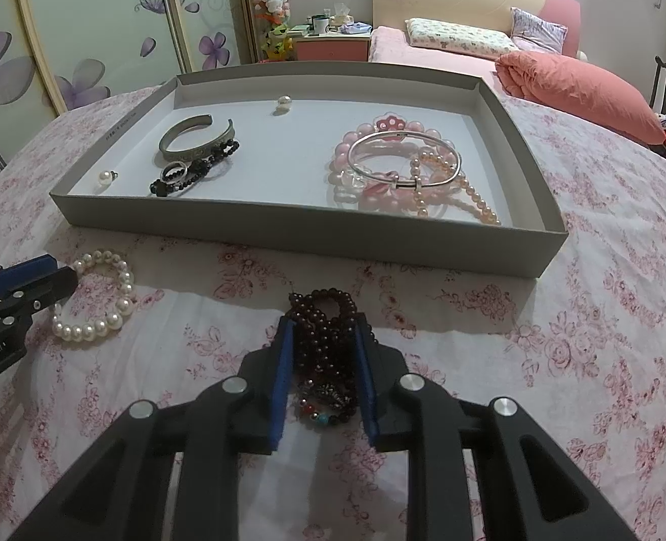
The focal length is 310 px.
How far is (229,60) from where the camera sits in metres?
1.57

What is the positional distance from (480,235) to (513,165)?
9.4cm

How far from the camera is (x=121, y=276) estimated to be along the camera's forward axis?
146 millimetres

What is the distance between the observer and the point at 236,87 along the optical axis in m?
0.27

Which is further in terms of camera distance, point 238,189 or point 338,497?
point 238,189

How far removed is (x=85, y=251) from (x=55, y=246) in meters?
0.04

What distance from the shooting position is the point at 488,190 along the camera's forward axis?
0.18m

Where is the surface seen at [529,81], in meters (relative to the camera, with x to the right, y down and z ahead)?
(0.708, -0.650, 0.783)

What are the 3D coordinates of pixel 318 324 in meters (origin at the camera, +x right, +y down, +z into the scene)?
(-0.005, 0.021, 0.121)

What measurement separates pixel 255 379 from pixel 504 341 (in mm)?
107

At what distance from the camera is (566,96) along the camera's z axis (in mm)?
694

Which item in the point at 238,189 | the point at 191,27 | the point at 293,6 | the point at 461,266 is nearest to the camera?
the point at 461,266

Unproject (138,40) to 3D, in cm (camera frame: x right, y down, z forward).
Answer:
(-81.5, -95.2, 83.7)

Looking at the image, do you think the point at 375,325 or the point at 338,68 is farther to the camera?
the point at 338,68

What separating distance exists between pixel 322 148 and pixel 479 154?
117mm

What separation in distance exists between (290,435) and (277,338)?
0.131 ft

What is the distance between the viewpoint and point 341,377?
4.42 inches

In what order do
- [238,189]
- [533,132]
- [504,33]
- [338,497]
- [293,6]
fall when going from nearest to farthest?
1. [338,497]
2. [238,189]
3. [533,132]
4. [504,33]
5. [293,6]

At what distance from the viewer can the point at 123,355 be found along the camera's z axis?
0.12 m

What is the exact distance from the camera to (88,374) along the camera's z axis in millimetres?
114

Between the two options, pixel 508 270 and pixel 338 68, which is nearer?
pixel 508 270

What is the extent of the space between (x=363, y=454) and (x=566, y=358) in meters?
0.10

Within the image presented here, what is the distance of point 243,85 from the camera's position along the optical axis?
0.872ft
